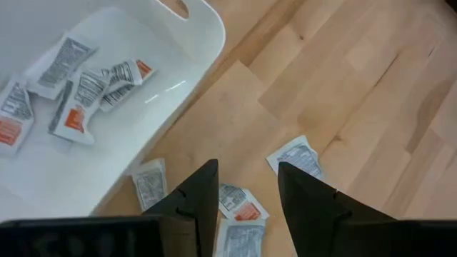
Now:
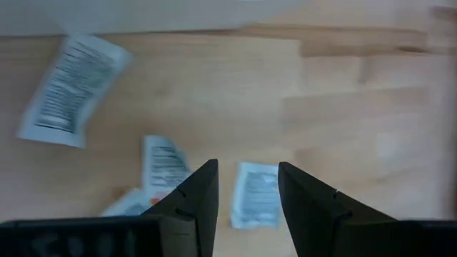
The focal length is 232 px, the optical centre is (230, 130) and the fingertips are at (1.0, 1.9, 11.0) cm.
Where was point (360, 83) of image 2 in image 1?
[301, 40]
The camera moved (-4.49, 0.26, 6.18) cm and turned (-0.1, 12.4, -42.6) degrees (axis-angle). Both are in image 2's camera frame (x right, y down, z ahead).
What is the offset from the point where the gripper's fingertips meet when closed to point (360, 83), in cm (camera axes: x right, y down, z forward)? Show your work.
Match in image 1: (301, 40)
Lens distortion: small
Without the rotation = (301, 40) rotated by (0.1, -12.4, 42.6) degrees = (292, 96)
Disparity in x = 292 - 360 = -68 px
Pixels from centre = 292 - 230 = 62 px
Depth = (focal length × move right - pixels from centre × move ahead) / disparity = (232 × (-4.49) - 62 × 6.18) / (-68) = (-1041.68 - 383.16) / (-68) = -1424.84 / (-68) = 21.0 cm
Right of the camera ≈ 12.0 cm
Down from the camera ≈ -4.3 cm
From the fingertips = (right, down, depth) - fingertips = (12.0, -4.3, 21.0) - (1.0, 1.9, 11.0) = (11.0, -6.2, 10.0) cm
Would closing now pinch that exact spot? no
